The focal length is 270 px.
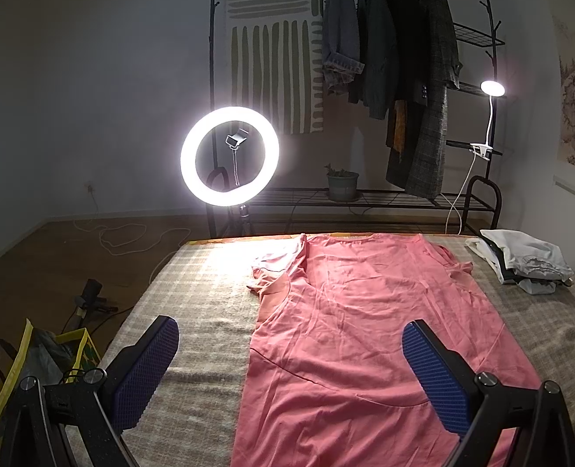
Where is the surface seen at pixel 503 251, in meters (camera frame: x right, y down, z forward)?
(0.504, 0.036, 0.481)

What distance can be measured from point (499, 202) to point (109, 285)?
192.3 centimetres

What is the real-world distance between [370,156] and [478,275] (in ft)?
3.961

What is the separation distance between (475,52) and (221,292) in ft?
6.566

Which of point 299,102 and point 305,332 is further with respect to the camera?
point 299,102

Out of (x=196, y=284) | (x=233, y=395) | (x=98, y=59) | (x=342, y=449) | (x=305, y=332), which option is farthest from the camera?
(x=98, y=59)

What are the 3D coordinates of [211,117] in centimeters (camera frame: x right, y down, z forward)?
(-17.4, -26.5, 56.0)

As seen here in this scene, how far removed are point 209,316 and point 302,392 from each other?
0.757ft

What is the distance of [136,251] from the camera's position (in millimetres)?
1287

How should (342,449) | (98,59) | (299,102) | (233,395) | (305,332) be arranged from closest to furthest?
1. (342,449)
2. (233,395)
3. (305,332)
4. (299,102)
5. (98,59)

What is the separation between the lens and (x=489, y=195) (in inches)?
51.29

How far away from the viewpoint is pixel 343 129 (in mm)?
1502

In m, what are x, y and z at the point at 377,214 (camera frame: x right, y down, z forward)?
(0.569, -0.124, 1.648)

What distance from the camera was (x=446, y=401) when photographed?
0.213 ft

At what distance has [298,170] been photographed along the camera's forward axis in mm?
1631

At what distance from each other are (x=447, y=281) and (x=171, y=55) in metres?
1.768

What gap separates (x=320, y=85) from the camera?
1032mm

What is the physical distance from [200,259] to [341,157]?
120.8 cm

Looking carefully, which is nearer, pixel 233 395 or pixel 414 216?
pixel 233 395

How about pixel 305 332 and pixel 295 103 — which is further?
pixel 295 103

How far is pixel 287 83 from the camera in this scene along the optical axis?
104.0 centimetres

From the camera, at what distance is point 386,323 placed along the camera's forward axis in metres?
0.402

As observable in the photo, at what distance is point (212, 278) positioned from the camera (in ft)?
1.851
